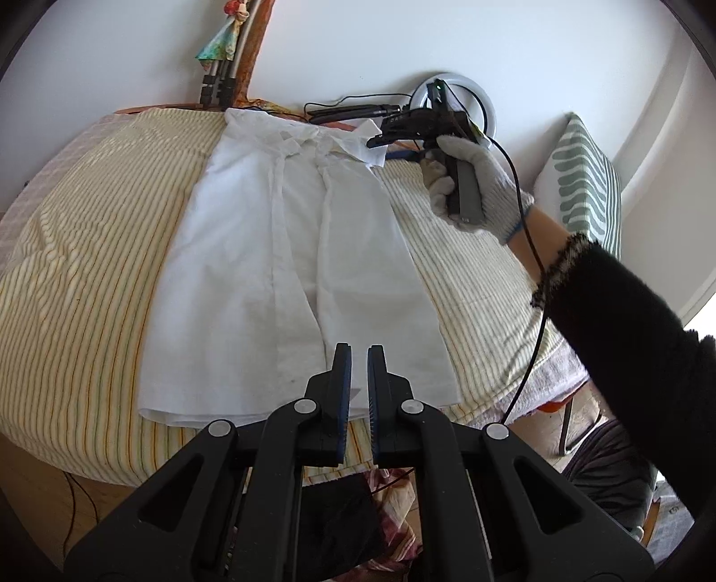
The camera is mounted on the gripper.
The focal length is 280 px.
Let me know the depth of the point at column 295, row 251. Round it. -> about 0.23 m
Let me know the depth of the point at column 273, row 219. Round it. -> about 0.25 m
the camera and the point at column 551, row 204 less than 0.5 m apart? (yes/no) -> no
